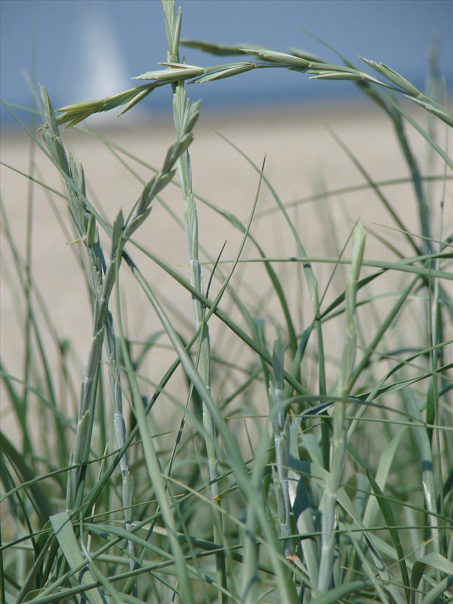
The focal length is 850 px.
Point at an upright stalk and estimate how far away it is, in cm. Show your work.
Location: (338, 421)
Edge pixels: (324, 590), (360, 222)
Size in the image = √((360 − 324)² + (590 − 222)²) = 370 px
True size ≈ 22.0 cm
Distance = focal length × true size ÷ size in the image = 850 × 22.0 ÷ 370 = 50.5 cm
